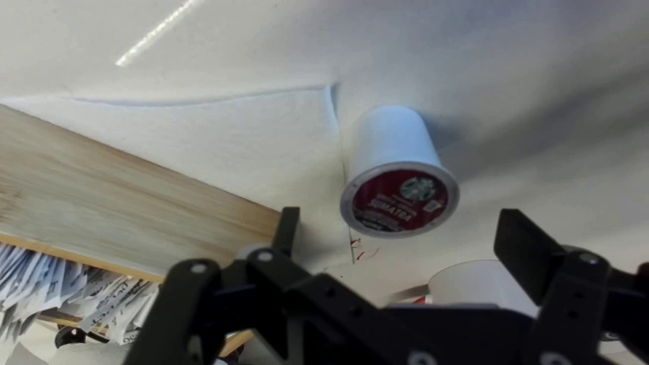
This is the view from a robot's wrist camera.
The depth of the wooden box at (127, 187) is 184 mm.
The depth of the spot at pixel (414, 119) is 168 mm.
The depth of the spot at pixel (187, 197) is 200 mm.
The depth of the spot at pixel (310, 260) is 270 mm.
The depth of the spot at pixel (475, 69) is 158 mm.
